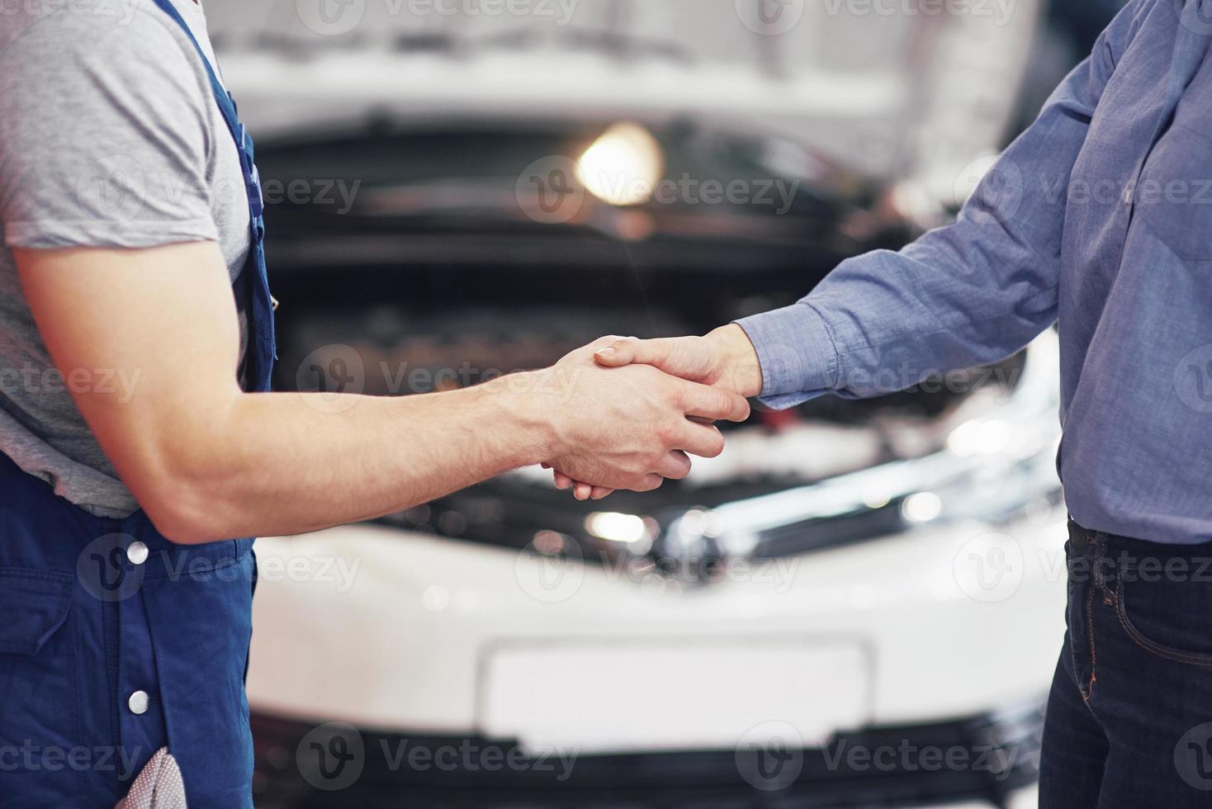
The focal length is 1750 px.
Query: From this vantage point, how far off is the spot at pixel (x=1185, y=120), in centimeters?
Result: 106.7 cm or so.
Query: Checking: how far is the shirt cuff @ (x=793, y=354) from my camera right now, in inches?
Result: Maybe 50.4 in.
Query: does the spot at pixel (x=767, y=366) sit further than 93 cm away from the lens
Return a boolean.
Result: true
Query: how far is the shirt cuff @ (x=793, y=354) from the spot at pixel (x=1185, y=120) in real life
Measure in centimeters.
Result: They're about 33.2 cm apart.
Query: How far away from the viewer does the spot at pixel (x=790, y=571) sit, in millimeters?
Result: Maybe 1560 mm.
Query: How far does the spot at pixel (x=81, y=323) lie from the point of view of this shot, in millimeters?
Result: 960 mm from the camera.
